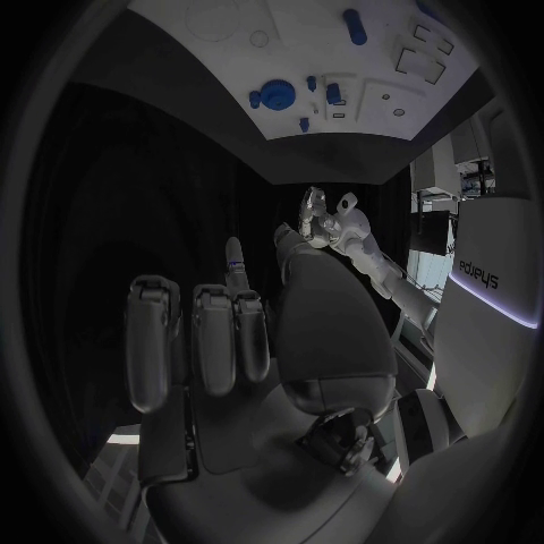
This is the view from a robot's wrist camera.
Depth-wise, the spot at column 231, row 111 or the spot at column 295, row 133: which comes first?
That's the spot at column 231, row 111.
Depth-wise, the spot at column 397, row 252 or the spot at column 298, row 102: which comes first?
That's the spot at column 298, row 102.
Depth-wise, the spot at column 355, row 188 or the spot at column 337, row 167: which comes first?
That's the spot at column 337, row 167.
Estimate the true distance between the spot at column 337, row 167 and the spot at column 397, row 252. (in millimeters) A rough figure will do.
Straight line: 1240 mm.
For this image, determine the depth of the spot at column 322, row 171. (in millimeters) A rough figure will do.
Roughly 582 mm from the viewpoint.
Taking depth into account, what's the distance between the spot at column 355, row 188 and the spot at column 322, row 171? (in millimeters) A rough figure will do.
About 1006 mm.
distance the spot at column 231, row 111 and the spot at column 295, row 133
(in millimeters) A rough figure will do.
Straight line: 165 mm.
